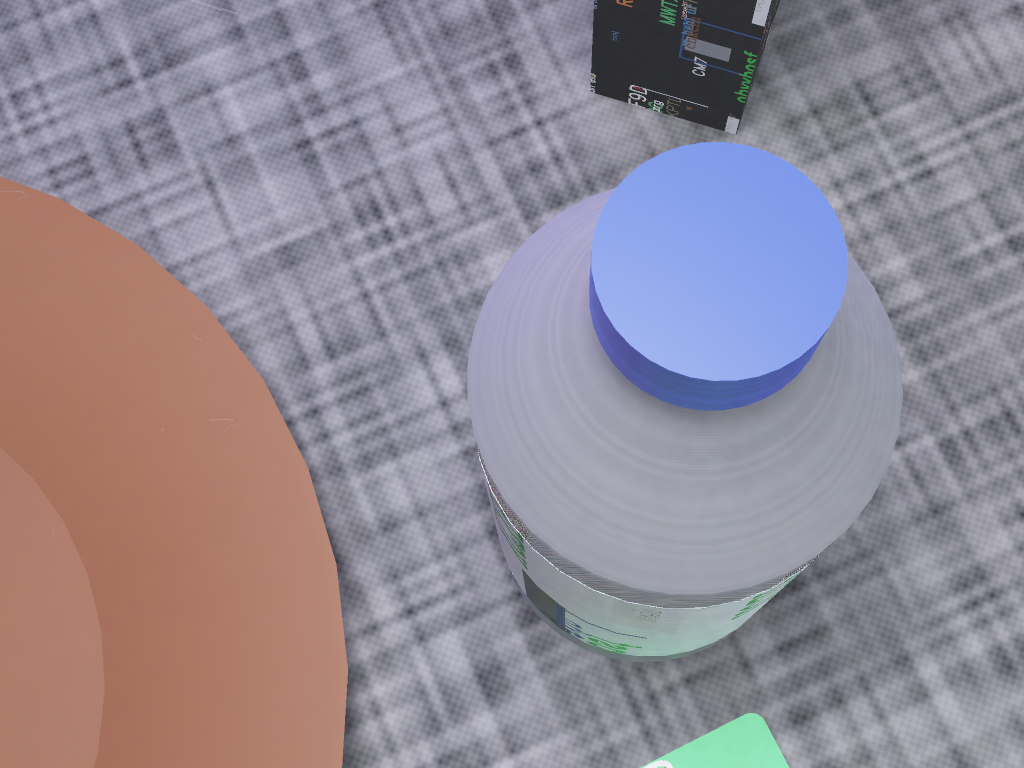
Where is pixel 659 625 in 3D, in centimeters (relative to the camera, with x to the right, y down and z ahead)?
(2.5, 4.2, 23.8)

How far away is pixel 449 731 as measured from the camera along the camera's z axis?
30.5 cm

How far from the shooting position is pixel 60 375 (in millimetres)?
320

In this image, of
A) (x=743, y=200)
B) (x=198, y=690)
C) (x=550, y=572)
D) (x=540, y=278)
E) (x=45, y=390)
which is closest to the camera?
(x=743, y=200)

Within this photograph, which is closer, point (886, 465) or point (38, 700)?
point (886, 465)

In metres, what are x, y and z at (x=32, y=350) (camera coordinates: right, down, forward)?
(-0.111, -0.008, 0.322)

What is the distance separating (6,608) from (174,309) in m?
0.08

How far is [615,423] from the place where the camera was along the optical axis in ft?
0.60

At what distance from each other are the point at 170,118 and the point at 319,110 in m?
0.04

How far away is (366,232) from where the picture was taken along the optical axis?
339mm

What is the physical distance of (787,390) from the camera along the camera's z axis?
0.586 feet

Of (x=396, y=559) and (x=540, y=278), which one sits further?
(x=396, y=559)

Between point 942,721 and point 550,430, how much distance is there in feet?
0.51

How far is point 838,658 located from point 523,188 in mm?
134

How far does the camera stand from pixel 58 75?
1.161 ft

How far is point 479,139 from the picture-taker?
1.132ft

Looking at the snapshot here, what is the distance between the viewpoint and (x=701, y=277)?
0.531 ft
